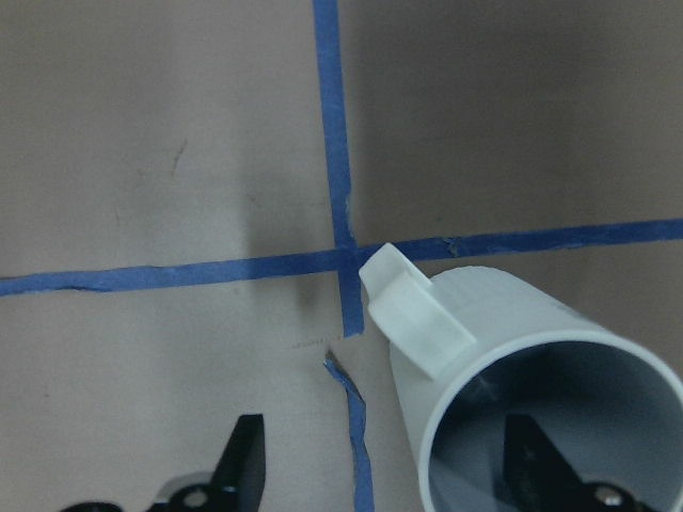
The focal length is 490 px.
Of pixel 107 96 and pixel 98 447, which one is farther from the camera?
pixel 98 447

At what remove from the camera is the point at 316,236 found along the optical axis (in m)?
0.22

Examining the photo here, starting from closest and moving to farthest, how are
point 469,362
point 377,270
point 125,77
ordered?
point 469,362 → point 377,270 → point 125,77

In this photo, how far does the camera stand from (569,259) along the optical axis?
0.23m

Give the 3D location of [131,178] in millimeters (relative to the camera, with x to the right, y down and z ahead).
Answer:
(-92, -34, 215)

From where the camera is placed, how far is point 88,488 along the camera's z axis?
0.24 m

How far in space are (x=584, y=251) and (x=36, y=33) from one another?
0.25 metres

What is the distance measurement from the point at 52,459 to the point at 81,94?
173mm

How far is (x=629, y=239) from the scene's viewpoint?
8.98 inches

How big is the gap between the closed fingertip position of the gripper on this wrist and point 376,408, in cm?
8.2

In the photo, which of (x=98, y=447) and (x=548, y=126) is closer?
(x=548, y=126)

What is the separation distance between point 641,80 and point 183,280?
0.22 meters

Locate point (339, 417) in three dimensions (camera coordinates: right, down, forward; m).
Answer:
(-0.002, 0.078, 0.241)

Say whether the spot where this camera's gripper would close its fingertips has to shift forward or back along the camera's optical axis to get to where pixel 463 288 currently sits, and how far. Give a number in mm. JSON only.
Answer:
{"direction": "forward", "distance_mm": 39}

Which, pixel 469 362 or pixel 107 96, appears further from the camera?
pixel 107 96

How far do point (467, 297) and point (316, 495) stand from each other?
5.39 inches

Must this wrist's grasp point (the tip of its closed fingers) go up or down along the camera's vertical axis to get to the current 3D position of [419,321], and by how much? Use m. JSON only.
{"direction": "up", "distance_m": 0.038}

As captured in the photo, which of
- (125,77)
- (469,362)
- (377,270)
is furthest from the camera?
(125,77)

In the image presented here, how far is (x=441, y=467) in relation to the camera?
0.19 m

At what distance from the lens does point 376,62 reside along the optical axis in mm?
209

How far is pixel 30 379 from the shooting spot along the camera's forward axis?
0.757 ft

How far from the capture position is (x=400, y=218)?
22.3cm

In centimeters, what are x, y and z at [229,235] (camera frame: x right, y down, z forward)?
(-5.1, -1.0, 22.1)

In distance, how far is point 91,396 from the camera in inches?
9.20

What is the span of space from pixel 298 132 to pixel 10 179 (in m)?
0.13

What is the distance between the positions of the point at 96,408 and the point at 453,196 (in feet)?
0.64

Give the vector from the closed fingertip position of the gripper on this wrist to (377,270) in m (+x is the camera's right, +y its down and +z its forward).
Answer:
(-0.001, -0.053, 0.018)
